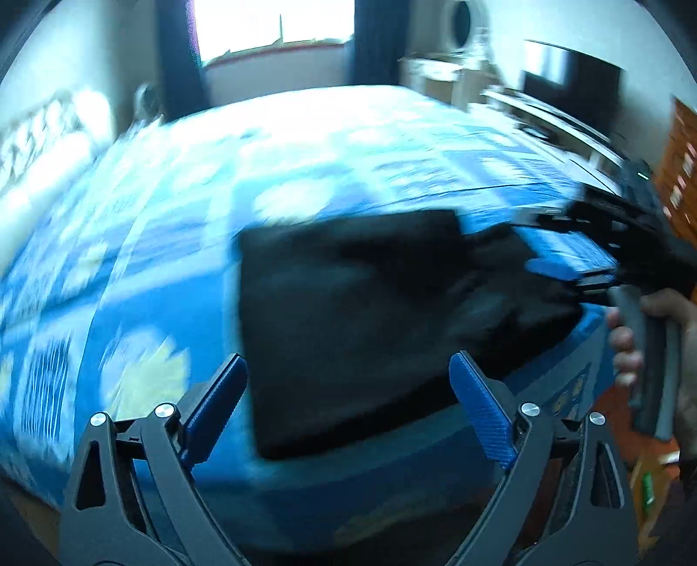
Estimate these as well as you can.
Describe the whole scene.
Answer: This is a bedroom with a large bed under a blue patterned cover, and a dark, partly folded cloth lies near its closest edge. A bright window with dark curtains is at the back, and a black flat screen stands on a low white unit to the right. Two grey jaws with blue pads reach in from the bottom, and a hand holds a similar gripper at the right.
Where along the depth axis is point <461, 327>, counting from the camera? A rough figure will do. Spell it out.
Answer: Eight inches.
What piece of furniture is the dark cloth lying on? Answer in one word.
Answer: Bed
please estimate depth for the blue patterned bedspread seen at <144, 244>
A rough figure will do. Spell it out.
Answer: Thirteen inches.
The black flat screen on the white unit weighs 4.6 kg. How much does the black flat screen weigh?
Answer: The black flat screen weighs 4.6 kg.
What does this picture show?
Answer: A dark piece of cloth lies on a bed with a blue patterned cover, with gripper jaws in front of it and another hand-held gripper at the right.
